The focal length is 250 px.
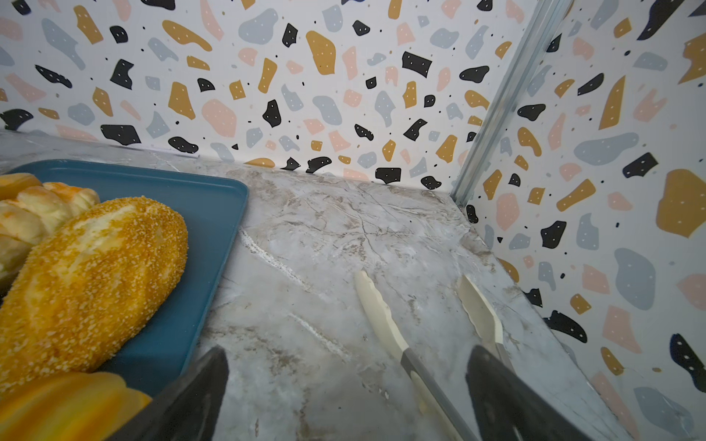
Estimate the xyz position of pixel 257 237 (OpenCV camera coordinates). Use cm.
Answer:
(-11.2, 2.2, 31.0)

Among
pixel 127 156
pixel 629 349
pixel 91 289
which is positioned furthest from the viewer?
pixel 127 156

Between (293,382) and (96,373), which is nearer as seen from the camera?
(96,373)

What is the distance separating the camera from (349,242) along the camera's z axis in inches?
13.23

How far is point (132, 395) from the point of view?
0.450ft

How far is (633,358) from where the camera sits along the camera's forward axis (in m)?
0.268

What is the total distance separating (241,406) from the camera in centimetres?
17.6

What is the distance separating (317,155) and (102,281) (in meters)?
0.379

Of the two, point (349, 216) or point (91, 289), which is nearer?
point (91, 289)

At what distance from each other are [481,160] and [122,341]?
0.578 m

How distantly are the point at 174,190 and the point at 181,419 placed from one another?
345 millimetres

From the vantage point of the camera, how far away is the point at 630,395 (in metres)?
0.266

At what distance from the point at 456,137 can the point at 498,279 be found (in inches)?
11.20

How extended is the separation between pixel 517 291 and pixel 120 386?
401 millimetres

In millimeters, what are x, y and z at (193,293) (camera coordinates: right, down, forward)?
(-144, 66, 230)

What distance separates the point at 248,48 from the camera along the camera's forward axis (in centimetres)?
39.1

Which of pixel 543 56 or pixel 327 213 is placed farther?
pixel 543 56

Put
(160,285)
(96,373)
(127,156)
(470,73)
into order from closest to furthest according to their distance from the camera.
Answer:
(96,373), (160,285), (127,156), (470,73)

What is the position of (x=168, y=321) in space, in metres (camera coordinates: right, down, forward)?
(-0.149, 0.081, 0.206)

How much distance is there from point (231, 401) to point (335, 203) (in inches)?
10.94

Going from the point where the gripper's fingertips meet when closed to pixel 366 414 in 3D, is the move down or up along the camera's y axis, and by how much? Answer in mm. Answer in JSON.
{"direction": "down", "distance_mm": 88}

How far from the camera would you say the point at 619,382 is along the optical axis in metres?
0.276

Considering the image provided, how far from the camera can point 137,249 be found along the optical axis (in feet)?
0.617

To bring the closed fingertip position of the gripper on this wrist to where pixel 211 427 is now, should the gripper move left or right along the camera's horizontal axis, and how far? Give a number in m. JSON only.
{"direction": "left", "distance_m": 0.045}

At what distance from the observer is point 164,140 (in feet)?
1.488

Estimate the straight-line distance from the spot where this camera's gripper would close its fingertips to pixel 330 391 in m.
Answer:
0.126

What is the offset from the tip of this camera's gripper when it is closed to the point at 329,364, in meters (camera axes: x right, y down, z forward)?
(-0.014, 0.065, 0.116)
